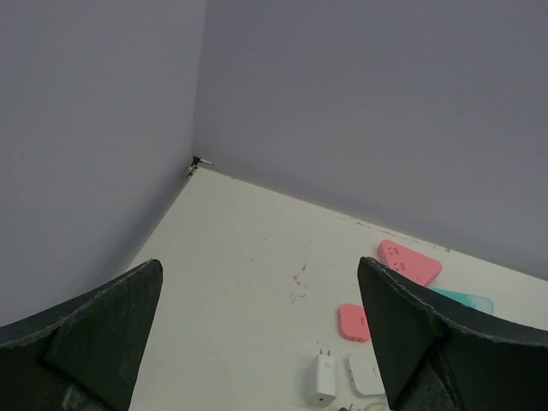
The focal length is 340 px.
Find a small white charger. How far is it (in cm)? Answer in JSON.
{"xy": [320, 387], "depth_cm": 46.6}
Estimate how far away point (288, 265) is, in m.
0.67
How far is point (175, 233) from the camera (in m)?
0.67
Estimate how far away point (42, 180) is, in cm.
37.3
